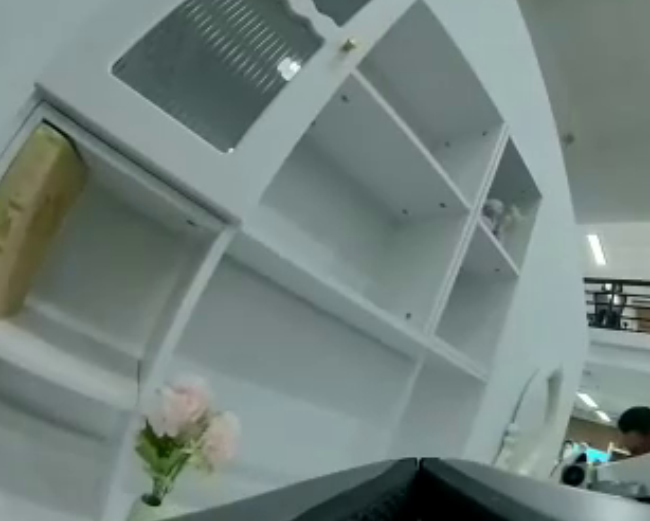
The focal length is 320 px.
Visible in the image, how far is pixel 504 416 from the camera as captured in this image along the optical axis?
1.234 meters

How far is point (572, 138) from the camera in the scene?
13.737ft

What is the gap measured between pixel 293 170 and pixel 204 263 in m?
0.394

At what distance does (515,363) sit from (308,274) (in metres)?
1.289

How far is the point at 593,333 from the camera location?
3.293 meters

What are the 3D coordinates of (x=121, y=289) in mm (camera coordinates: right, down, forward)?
(-369, 42, 564)

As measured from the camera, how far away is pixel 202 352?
65.5 cm

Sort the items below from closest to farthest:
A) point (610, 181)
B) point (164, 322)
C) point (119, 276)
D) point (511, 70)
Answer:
point (164, 322)
point (119, 276)
point (511, 70)
point (610, 181)

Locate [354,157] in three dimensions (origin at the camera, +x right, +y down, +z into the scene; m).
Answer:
(0.062, -0.239, 0.741)

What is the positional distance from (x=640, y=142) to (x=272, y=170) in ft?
19.283

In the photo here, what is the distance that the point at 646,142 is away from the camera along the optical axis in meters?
3.265

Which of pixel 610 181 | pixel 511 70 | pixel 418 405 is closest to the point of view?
pixel 418 405

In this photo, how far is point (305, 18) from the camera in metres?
0.468

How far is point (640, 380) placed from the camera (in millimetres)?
2742

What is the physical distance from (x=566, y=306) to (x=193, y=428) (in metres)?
2.113

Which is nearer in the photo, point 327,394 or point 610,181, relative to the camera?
point 327,394

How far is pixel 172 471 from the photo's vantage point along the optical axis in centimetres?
37.3

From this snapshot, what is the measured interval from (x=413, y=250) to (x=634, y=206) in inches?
232.02

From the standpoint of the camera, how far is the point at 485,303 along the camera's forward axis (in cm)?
83.9

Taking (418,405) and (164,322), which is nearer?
(164,322)

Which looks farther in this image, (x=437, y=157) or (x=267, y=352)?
(x=437, y=157)

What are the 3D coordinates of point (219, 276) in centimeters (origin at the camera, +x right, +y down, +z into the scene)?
(-22.1, 3.0, 68.1)

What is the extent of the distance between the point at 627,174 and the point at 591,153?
0.721 meters
